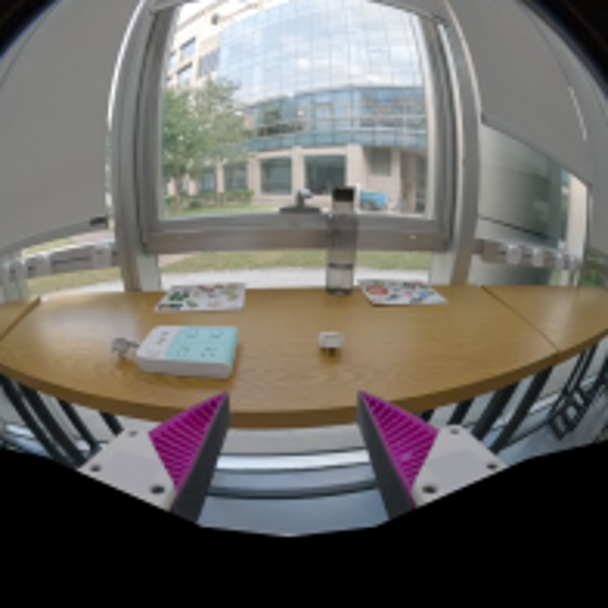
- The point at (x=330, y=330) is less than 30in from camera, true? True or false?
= true
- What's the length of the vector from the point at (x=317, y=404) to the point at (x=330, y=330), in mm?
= 191
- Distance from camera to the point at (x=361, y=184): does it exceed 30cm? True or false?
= true
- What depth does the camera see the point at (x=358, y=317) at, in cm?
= 54.7
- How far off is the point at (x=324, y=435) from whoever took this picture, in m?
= 1.213
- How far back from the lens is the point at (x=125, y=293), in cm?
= 64.0
